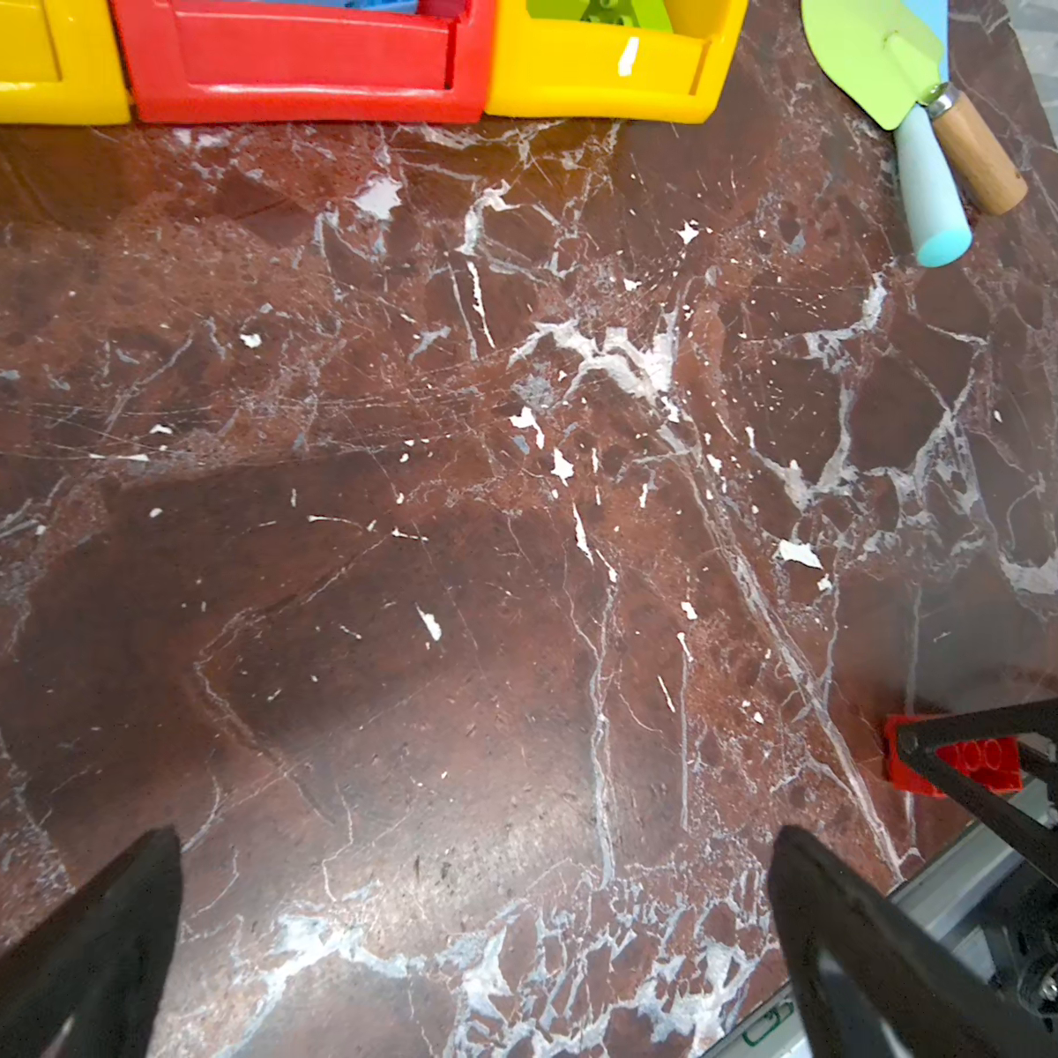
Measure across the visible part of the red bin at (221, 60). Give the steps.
Actual size ≈ 11.8 cm
Edges: (125, 61), (491, 61)
Size in the image = 491 - 125 = 366 px
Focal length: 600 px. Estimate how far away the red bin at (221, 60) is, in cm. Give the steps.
Depth = focal length * actual size / size in the image = 600 * 11.8 / 366 = 19.3 cm
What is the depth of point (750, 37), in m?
0.340
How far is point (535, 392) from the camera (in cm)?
24.9
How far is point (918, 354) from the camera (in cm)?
35.0
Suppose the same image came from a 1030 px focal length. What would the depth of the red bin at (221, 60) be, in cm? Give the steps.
Depth = focal length * actual size / size in the image = 1030 * 11.8 / 366 = 33.2 cm
